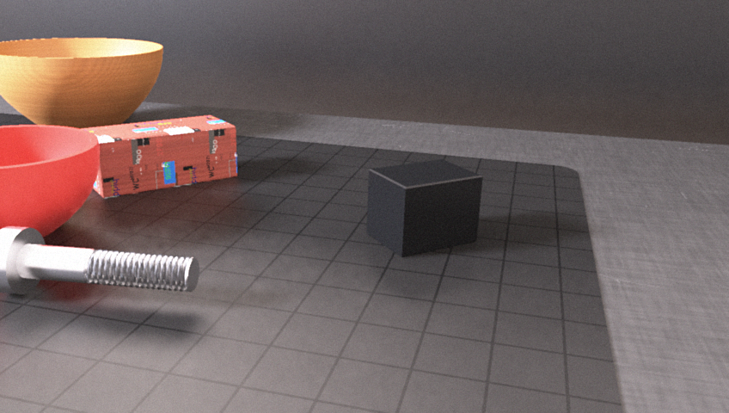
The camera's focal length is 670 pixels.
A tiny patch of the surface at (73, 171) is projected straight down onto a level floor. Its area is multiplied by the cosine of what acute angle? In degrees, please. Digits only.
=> 84
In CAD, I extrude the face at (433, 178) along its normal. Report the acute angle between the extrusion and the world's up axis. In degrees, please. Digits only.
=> 1
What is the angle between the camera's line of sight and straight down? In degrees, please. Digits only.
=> 70
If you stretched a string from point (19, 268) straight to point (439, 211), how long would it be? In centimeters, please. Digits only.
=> 20.6
